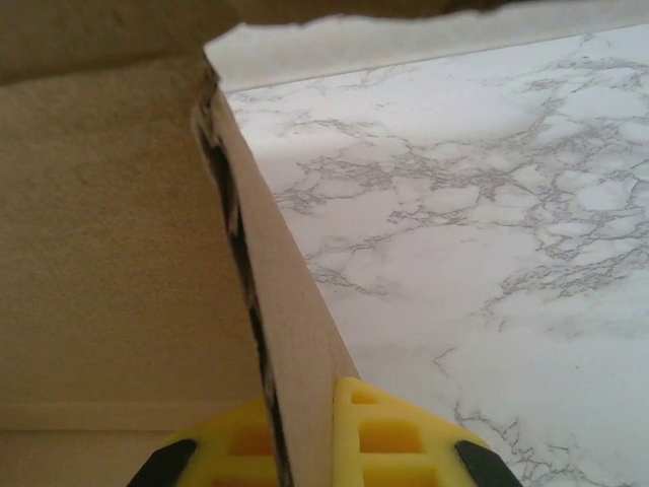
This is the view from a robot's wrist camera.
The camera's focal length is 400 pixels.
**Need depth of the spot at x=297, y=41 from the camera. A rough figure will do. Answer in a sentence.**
From the lens, the spot at x=297, y=41 is about 16 inches away.

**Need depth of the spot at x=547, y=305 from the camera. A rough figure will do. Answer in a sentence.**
From the lens, the spot at x=547, y=305 is about 9 inches away.

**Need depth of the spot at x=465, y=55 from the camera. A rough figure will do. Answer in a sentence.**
From the lens, the spot at x=465, y=55 is about 15 inches away.

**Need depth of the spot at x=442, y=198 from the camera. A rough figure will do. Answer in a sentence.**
From the lens, the spot at x=442, y=198 is about 11 inches away.

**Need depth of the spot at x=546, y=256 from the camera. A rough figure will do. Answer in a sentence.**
From the lens, the spot at x=546, y=256 is about 10 inches away.

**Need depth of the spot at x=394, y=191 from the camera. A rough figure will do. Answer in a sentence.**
From the lens, the spot at x=394, y=191 is about 12 inches away.

